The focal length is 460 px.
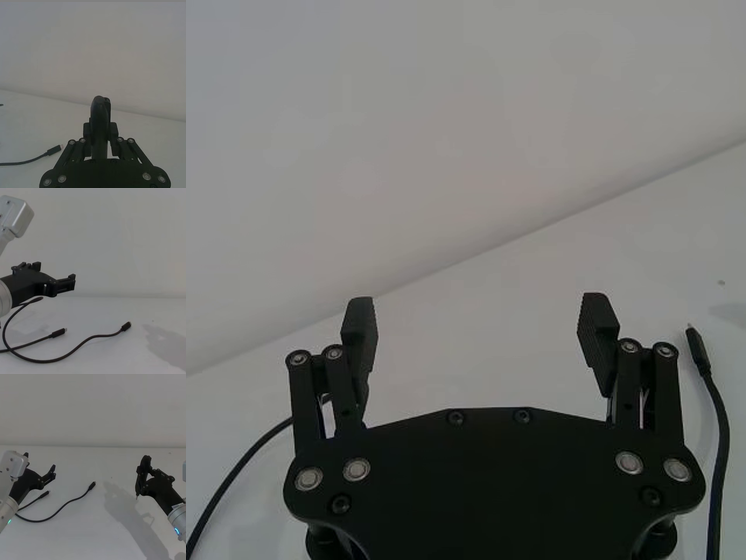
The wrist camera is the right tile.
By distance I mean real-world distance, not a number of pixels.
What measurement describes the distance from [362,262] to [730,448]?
0.358 metres

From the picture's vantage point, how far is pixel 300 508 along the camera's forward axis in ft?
0.319

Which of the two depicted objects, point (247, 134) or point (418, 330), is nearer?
point (247, 134)

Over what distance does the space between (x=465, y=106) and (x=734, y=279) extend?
0.293 m

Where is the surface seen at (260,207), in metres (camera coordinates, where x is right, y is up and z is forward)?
(-0.184, 0.065, 0.409)

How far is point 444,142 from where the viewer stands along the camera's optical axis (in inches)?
17.65

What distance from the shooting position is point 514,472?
4.15 inches

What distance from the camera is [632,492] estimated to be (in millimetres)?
101

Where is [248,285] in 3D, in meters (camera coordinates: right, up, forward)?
(-0.211, -0.005, 0.441)

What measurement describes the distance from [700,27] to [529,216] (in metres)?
0.287

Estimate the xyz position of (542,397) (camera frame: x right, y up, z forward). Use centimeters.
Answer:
(5.9, -9.1, 35.8)

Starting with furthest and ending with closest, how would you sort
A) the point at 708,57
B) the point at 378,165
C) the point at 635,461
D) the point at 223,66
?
the point at 708,57, the point at 378,165, the point at 223,66, the point at 635,461

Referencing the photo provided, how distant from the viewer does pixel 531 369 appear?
38.8 cm

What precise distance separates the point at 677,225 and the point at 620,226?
0.198 ft

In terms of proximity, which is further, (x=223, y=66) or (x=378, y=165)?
(x=378, y=165)

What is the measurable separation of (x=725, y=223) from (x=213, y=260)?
20.25 inches

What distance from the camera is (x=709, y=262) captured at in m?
0.443

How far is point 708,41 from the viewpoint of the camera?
1.742ft

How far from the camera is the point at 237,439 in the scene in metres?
0.391

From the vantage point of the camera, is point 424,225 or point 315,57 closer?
point 315,57

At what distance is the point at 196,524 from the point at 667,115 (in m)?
0.625

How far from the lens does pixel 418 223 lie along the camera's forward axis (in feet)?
1.588

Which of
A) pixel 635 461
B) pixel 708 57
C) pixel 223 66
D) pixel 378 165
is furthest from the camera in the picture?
pixel 708 57
